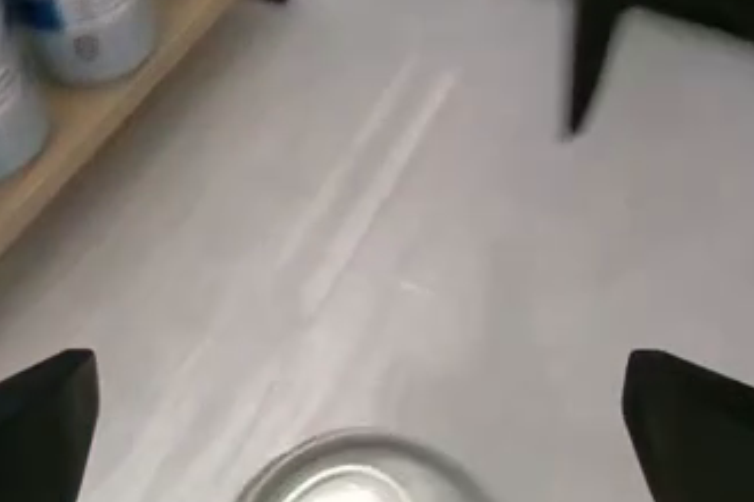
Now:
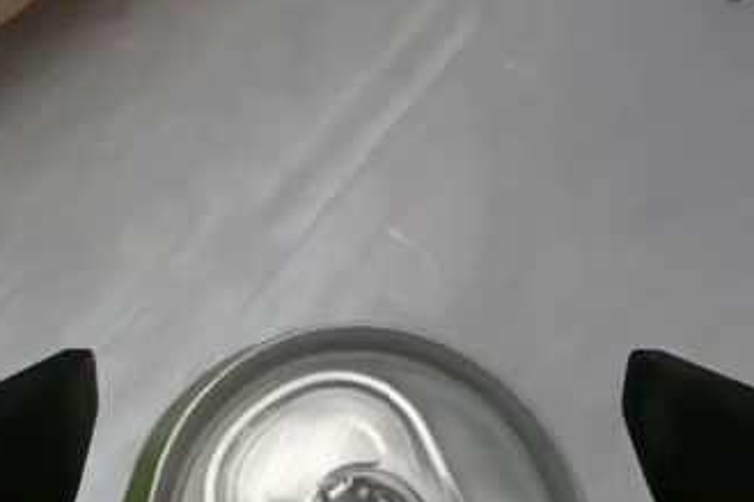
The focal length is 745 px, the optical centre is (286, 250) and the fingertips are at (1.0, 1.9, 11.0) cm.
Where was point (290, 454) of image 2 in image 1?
out of view
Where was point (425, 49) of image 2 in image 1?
[400, 122]
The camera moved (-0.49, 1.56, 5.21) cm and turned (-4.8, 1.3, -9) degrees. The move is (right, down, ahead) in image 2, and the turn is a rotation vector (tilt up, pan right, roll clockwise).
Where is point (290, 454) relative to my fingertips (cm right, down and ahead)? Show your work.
In image 1: out of view, so can't triangulate
Depth by eye ≈ 9.2 cm
Right of the camera = (x − centre x) × depth / focal length = (290 − 286) × 9.2 / 745 = 0.0 cm
Down from the camera = (y − centre y) × depth / focal length = (454 − 250) × 9.2 / 745 = 2.5 cm
Offset = (right, down, depth) − fingertips = (0.0, 2.5, 9.2) − (1.0, 1.9, 11.0) = (-1.0, 0.6, -1.8) cm
If I closed now, would that point be between the fingertips? yes
